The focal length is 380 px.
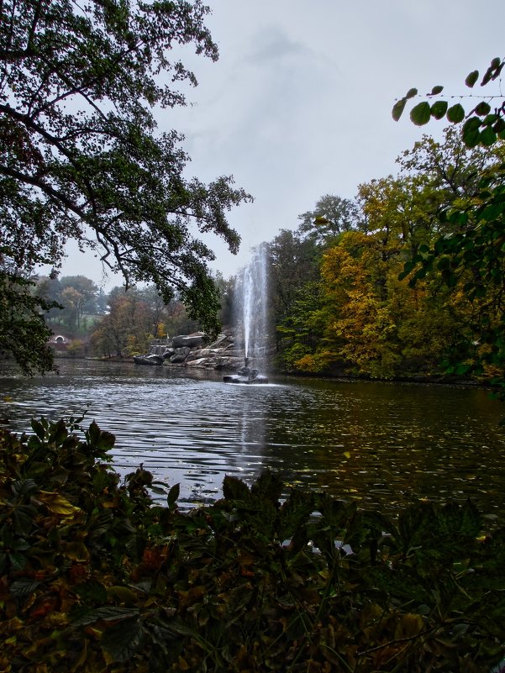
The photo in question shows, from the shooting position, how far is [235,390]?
20266 millimetres

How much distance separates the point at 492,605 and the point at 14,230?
27.5 feet

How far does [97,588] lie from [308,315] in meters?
36.8

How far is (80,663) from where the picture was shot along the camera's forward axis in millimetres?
1015

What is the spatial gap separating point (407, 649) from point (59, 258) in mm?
9057

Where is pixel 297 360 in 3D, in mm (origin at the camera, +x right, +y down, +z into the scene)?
(4262, 2252, 36781)

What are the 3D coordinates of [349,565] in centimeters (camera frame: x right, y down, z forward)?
(31, 72, 122)

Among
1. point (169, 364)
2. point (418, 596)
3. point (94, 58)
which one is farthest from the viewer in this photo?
point (169, 364)

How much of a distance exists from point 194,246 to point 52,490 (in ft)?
22.3

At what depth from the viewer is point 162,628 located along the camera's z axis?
97 centimetres

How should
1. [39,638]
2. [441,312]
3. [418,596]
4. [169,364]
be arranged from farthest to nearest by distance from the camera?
[169,364]
[441,312]
[39,638]
[418,596]

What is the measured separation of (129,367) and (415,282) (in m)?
42.5

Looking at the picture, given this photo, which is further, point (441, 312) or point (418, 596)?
point (441, 312)

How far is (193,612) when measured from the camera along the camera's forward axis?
1038mm

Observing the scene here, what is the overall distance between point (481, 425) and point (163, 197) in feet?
32.8

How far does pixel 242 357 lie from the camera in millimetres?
44250

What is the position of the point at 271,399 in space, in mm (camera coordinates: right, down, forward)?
(816, 2660, 16219)

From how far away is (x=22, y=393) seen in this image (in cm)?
1479

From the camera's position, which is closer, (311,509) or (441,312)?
(311,509)

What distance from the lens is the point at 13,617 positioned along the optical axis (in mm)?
1252

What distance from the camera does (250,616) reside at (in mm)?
1058

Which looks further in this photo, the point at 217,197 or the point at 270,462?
the point at 217,197

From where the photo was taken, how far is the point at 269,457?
686 cm
